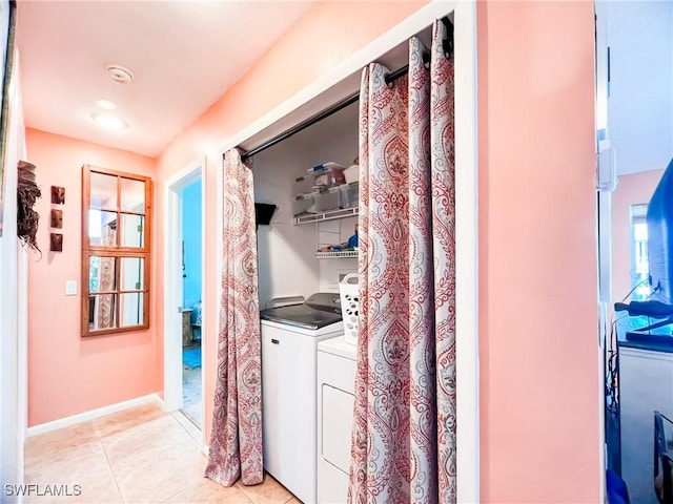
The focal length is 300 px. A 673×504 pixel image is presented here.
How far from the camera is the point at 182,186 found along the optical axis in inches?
107

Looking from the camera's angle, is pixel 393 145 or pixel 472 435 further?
pixel 393 145

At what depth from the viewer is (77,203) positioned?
2.65 metres

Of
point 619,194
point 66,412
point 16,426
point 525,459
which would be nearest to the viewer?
point 525,459

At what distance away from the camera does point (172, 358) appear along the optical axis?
2836 millimetres

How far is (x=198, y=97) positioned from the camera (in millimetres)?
2061

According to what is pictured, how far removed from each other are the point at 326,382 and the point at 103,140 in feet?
9.45

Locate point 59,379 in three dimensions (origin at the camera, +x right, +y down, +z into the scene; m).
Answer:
(-2.33, 1.07, 2.55)

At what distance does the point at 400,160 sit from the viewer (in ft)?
3.59

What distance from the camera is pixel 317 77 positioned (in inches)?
52.3

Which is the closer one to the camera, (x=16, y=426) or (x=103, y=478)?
(x=16, y=426)

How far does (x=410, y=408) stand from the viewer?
0.93 m

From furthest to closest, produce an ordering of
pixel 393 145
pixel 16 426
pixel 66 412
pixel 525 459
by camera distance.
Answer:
1. pixel 66 412
2. pixel 16 426
3. pixel 393 145
4. pixel 525 459

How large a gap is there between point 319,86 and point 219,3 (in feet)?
1.90

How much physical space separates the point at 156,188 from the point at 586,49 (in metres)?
3.39

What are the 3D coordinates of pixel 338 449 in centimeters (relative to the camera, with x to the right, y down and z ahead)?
(1, 93, 142)

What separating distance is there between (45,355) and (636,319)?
3.95 metres

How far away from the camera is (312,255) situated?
2590mm

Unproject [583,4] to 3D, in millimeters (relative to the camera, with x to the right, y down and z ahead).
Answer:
(570, -572, 701)

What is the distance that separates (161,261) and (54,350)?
41.7 inches

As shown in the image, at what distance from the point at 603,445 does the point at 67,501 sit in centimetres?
253

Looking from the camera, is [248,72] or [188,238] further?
[188,238]

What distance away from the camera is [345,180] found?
7.13 ft
